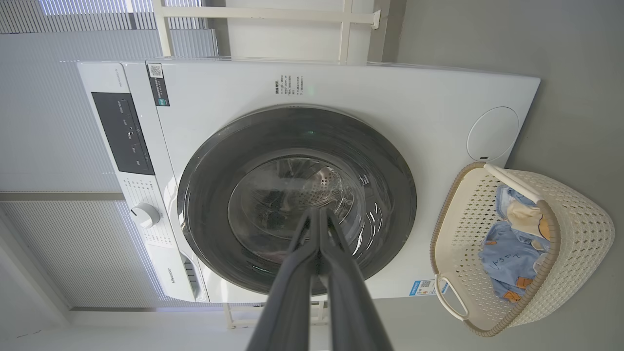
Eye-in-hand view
the door at (205,195) / the point at (435,19) distance:
84.2 cm
depth reading for the door at (205,195):
44.0 cm
camera range to the point at (560,159):
38.8 cm
camera depth of the point at (337,198):
55.6 cm
distant one of the point at (435,19), the point at (239,155):
The point at (435,19)
